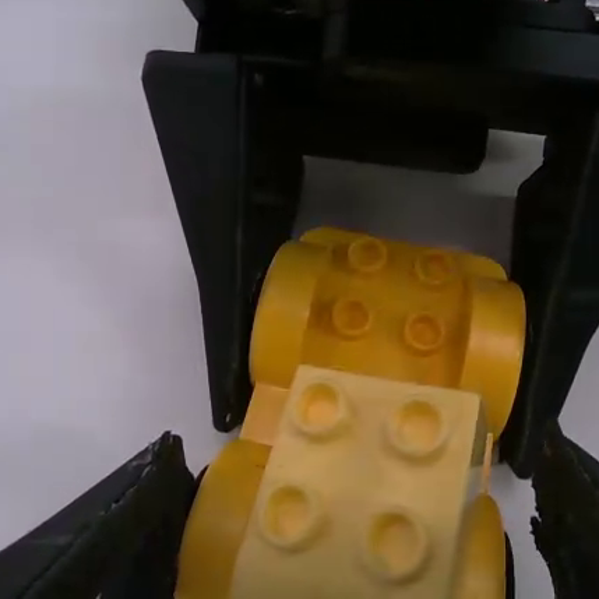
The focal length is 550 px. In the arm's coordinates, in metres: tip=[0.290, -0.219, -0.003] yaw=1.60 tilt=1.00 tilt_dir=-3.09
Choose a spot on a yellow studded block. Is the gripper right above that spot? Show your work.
Yellow studded block: pixel (366, 493)
Where the gripper would land: (358, 466)
Offset right in the picture ≈ 0.001 m
Offset up in the picture ≈ -0.006 m
Picture right, in the arm's axes = (cos(yaw), sin(yaw)) = (cos(1.60), sin(1.60)) = (-0.029, 1.000)
Picture up, in the arm's axes = (-sin(yaw), cos(yaw)) = (-1.000, -0.029)
Move = offset right · picture right + offset up · picture up = 0.001 · (-0.029, 1.000) + (-0.006) · (-1.000, -0.029) = (0.006, 0.001) m
Goal = tip + move = (0.290, -0.219) + (0.006, 0.001) = (0.296, -0.218) m
Length of the move = √(0.006² + 0.001²) = 0.006 m
Lined up (within 0.02 m)? 0.006 < 0.02, so yes
